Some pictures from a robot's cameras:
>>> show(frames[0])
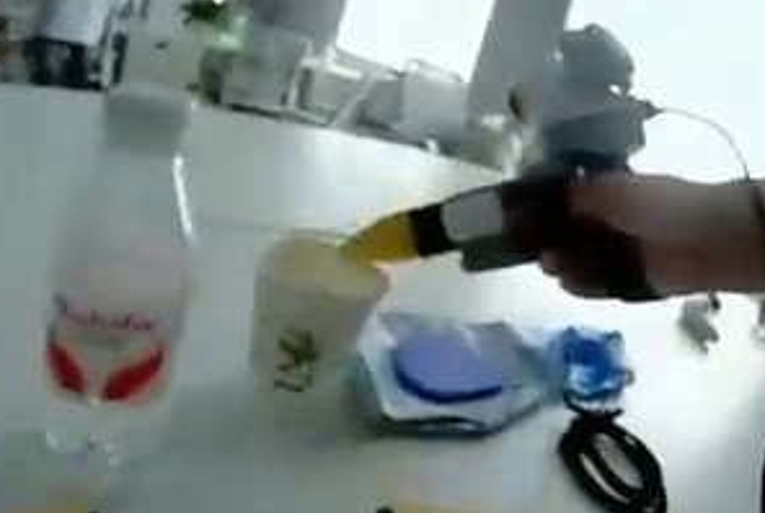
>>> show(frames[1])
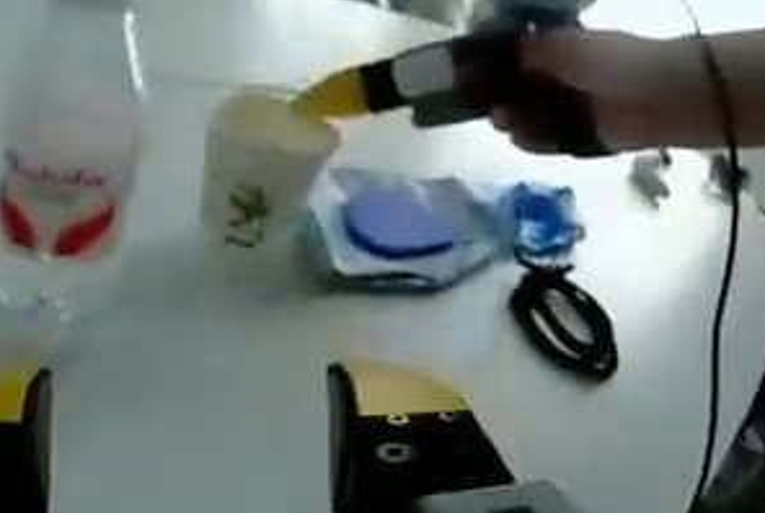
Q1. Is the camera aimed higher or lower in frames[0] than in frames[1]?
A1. higher

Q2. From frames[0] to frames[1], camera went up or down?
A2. down

